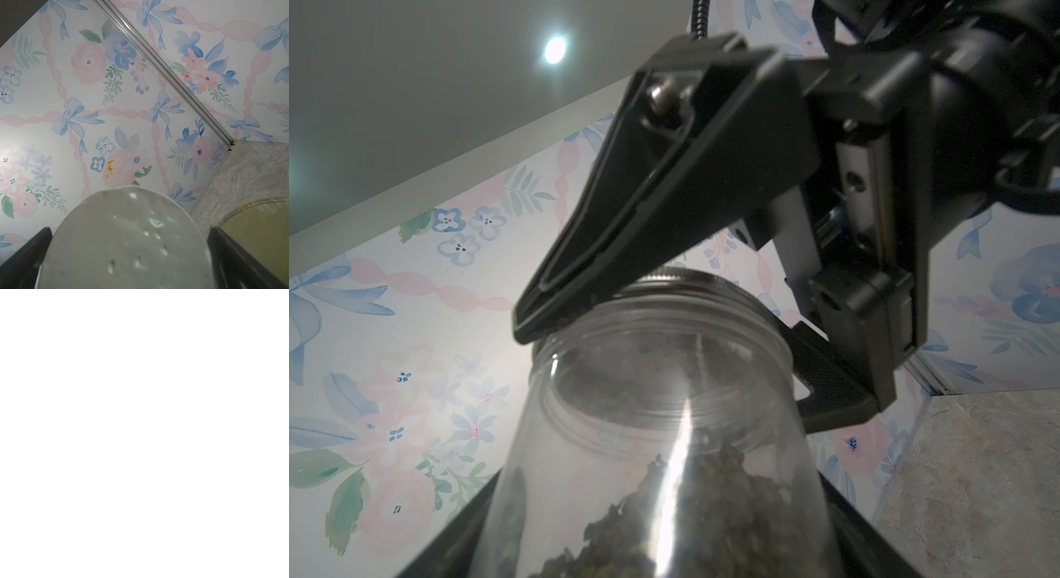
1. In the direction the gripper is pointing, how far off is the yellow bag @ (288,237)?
106 mm
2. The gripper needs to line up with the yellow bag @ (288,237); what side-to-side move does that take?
241 mm right
